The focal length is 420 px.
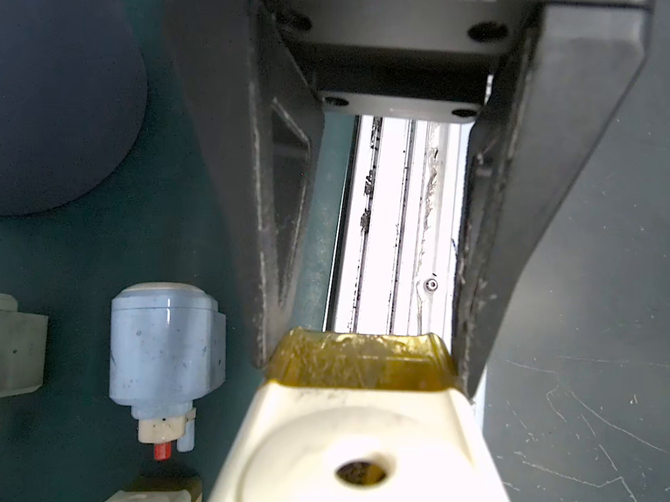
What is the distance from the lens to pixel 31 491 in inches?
11.28

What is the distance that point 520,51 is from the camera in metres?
0.081

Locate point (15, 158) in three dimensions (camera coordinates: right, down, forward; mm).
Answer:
(-181, -48, 251)

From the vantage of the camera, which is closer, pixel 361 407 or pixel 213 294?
pixel 361 407

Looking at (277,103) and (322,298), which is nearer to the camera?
(277,103)

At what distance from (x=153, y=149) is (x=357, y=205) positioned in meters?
0.167

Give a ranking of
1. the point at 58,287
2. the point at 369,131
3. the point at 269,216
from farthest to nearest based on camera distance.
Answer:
the point at 369,131 > the point at 58,287 > the point at 269,216

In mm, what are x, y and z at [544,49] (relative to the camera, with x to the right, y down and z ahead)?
(37, -33, 74)

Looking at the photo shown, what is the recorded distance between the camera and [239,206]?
94 millimetres

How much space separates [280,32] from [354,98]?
0.033 meters

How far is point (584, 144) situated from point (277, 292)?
0.072m

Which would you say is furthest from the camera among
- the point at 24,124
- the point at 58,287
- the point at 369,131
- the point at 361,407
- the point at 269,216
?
the point at 369,131

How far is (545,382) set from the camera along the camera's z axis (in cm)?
33.0

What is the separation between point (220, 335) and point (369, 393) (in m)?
0.224

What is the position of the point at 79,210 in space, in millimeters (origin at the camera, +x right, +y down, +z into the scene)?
(-193, -28, 331)

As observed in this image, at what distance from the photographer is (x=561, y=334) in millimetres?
339

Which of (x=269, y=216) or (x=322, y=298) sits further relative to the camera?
(x=322, y=298)

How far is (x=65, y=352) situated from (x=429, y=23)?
32.8 centimetres

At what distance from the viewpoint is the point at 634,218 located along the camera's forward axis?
1.208ft

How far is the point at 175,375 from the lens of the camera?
23.2cm

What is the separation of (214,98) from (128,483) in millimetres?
297

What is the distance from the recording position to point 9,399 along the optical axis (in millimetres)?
298

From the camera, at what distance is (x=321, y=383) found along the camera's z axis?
3.17 inches
